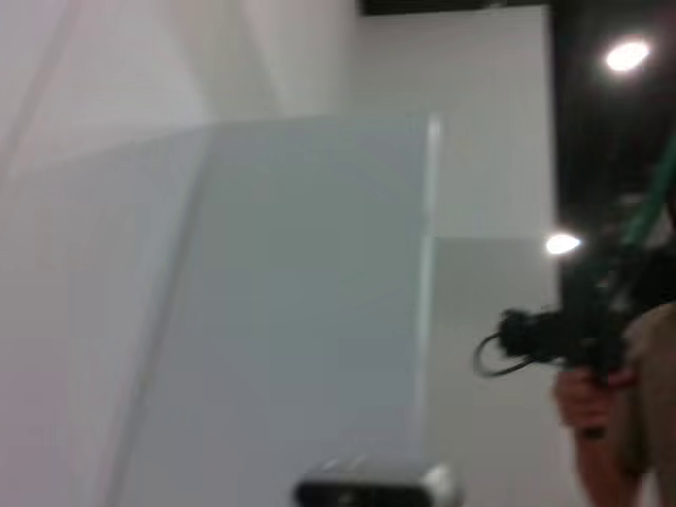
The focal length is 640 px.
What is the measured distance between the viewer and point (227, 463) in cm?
84.0

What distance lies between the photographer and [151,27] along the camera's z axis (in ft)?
3.006

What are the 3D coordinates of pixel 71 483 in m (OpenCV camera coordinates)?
(-0.294, 0.257, 0.735)

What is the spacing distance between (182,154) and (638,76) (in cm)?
310.2

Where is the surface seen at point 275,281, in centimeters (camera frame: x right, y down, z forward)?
(-8.4, 3.8, 96.5)

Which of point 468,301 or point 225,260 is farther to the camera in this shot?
point 468,301

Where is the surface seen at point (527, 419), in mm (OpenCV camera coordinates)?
(465, 388, 1534)

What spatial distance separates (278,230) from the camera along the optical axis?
39.92 inches

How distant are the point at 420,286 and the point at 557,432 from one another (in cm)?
80.1

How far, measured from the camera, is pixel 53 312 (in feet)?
2.311

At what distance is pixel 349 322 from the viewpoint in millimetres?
905

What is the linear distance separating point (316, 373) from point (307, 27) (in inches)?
47.15

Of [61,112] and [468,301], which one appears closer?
[61,112]

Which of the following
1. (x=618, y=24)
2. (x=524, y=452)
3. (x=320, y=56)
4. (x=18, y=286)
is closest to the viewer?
(x=18, y=286)

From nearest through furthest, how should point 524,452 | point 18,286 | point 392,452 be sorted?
1. point 18,286
2. point 392,452
3. point 524,452

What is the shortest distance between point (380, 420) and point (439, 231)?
3.694 ft

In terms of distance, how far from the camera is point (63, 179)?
72.0 centimetres

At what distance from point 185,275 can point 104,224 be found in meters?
0.223

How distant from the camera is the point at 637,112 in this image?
3.554 metres

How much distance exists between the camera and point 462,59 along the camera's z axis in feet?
7.628

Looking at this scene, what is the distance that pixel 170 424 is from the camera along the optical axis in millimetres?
878

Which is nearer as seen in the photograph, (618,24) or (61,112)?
(61,112)

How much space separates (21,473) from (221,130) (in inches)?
26.90
